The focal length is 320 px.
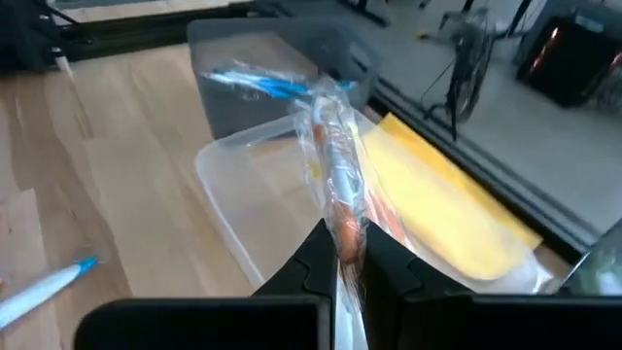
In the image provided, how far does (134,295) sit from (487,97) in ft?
8.340

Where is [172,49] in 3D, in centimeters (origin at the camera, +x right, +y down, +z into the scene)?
(-21.8, -18.8, 46.7)

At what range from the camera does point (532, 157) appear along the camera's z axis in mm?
1843

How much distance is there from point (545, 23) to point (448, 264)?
2.870 metres

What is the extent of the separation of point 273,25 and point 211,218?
0.280m

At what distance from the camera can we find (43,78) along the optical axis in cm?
38.1

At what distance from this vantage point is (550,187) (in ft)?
5.505

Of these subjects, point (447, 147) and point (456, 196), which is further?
point (447, 147)

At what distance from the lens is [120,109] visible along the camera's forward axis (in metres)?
0.358

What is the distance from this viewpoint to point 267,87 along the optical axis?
0.370 m

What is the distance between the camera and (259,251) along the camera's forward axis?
256mm

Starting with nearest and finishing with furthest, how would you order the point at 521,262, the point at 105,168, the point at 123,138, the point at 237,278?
the point at 237,278, the point at 521,262, the point at 105,168, the point at 123,138

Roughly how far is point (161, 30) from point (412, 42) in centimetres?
267.6

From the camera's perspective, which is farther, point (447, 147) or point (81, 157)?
point (447, 147)

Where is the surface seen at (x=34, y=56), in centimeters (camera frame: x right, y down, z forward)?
(-34.5, -14.3, 37.7)

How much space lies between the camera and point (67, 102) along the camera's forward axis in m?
0.356

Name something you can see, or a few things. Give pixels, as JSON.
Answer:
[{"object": "clear bin", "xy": [243, 184]}]

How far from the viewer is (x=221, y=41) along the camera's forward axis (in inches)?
14.57
